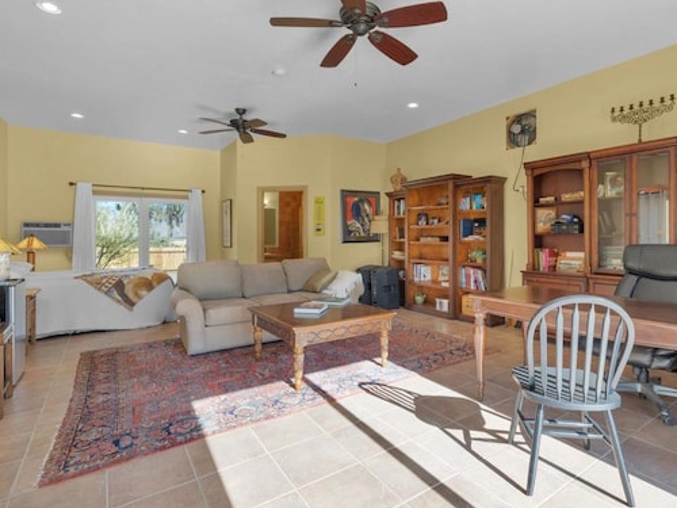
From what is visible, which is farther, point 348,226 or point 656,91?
point 348,226

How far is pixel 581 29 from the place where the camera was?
308 cm

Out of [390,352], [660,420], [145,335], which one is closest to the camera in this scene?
[660,420]

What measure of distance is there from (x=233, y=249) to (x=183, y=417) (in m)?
4.60

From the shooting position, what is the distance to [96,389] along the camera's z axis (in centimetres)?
305

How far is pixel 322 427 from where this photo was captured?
234 centimetres

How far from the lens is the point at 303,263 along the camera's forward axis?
5.08 metres

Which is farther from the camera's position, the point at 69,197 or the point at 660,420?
the point at 69,197

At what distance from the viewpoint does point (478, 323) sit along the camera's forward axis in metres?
2.59

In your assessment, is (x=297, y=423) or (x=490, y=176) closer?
(x=297, y=423)

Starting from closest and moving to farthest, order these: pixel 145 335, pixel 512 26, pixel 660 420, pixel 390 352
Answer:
pixel 660 420
pixel 512 26
pixel 390 352
pixel 145 335

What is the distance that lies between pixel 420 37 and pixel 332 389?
299cm

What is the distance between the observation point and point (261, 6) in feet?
9.60

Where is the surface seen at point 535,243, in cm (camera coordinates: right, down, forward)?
(229, -12, 433)

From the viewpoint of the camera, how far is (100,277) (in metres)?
4.85

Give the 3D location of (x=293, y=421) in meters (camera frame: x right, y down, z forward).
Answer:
(-0.27, 1.03, 2.42)

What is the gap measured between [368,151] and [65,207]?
5.05m

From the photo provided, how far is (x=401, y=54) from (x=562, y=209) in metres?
2.55

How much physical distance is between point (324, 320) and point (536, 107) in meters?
3.63

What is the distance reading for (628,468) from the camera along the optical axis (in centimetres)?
181

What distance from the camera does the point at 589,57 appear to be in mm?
3564

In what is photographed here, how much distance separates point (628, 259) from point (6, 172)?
25.9ft

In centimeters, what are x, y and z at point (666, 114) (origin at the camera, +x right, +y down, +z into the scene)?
(306, -130, 337)
